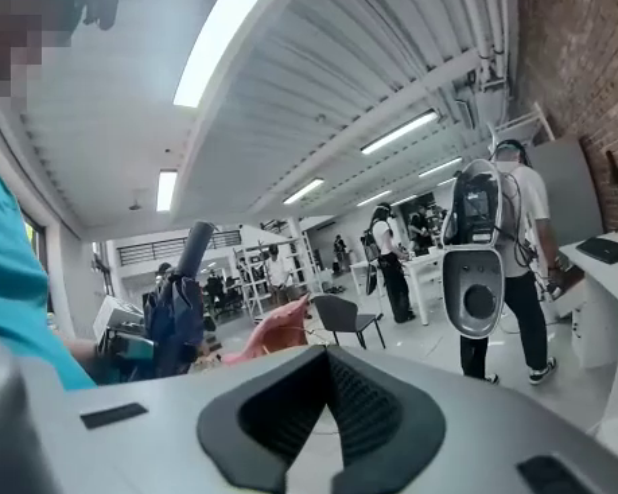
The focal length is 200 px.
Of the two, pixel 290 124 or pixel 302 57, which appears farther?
pixel 290 124

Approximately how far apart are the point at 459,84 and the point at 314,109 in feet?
6.60

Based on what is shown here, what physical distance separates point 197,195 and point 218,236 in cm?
101.0

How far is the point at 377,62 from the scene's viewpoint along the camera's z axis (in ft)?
5.26

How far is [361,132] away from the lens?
2.62 meters

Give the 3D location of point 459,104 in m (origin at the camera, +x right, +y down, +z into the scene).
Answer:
(2.035, -1.995, 2.077)

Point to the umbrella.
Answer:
(177, 308)

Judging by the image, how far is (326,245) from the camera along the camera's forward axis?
179.84 inches

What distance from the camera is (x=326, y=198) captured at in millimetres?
4231

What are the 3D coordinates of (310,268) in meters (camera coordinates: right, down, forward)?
(0.025, 0.432, 4.102)

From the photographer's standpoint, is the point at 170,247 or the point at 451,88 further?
the point at 170,247

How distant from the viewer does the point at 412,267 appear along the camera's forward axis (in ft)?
7.15

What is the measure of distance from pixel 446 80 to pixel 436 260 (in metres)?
2.14

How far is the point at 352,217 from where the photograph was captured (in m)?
4.46

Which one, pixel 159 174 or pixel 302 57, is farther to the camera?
pixel 159 174

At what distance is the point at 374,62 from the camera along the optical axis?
1.61 metres

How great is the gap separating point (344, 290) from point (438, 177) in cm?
327.2

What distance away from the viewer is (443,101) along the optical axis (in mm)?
2294
